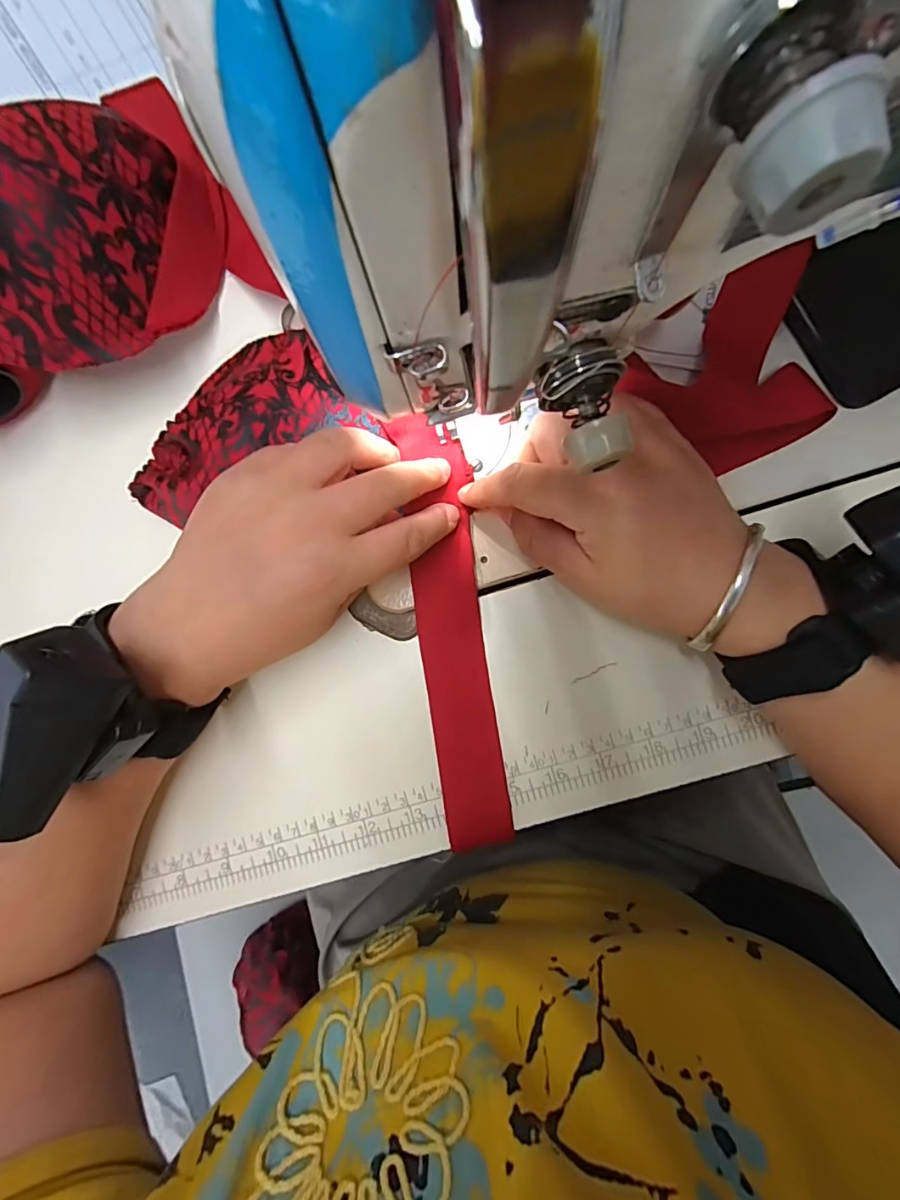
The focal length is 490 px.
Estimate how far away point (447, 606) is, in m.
0.245
